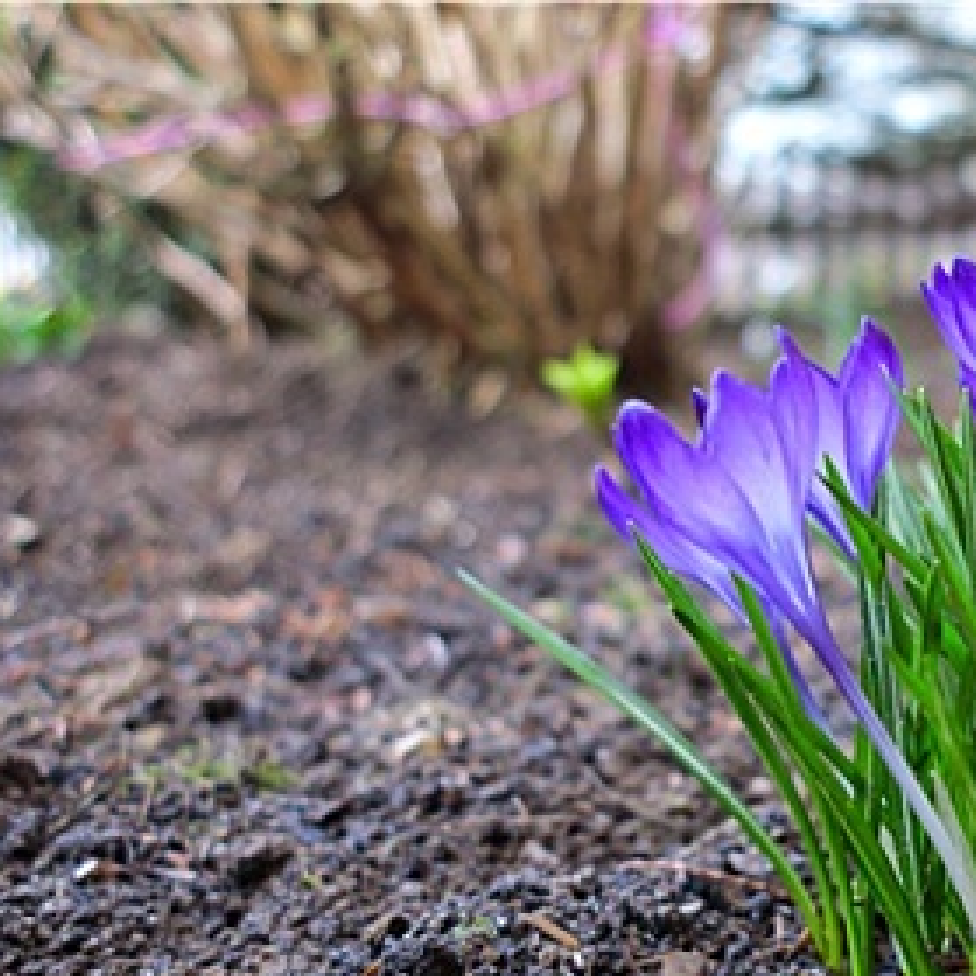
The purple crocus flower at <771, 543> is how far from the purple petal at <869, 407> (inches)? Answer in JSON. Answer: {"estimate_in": 1.2}
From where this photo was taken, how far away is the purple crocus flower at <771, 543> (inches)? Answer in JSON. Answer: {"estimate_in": 18.4}
